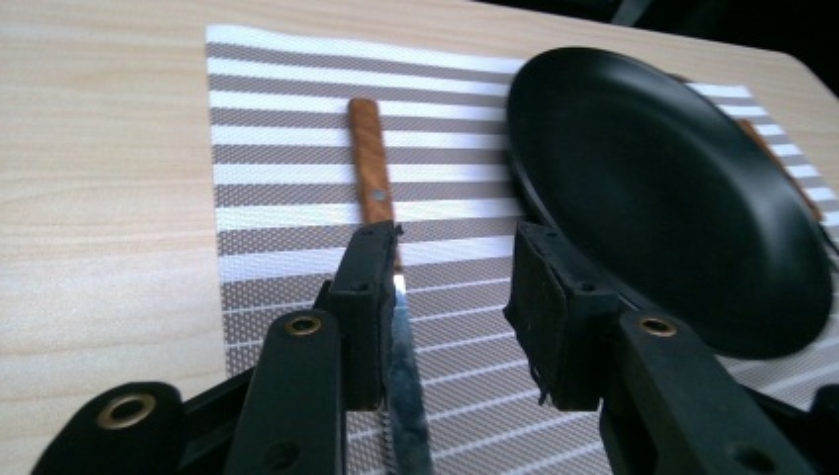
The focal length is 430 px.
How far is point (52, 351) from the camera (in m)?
0.134
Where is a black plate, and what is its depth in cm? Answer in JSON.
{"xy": [661, 189], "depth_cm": 26.5}
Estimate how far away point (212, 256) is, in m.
0.165
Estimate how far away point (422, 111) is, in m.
0.243
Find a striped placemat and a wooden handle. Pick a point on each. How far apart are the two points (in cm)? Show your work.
Striped placemat: at (268, 109), depth ≈ 20.9 cm
Wooden handle: at (371, 163), depth ≈ 20.8 cm
Difference across the image ≈ 5.7 cm
Depth difference = 20.9 - 20.8 = 0.1 cm
Distance = sqrt(difference across the image^2 + depth difference^2) = sqrt(5.7^2 + 0.1^2) = 5.7 cm
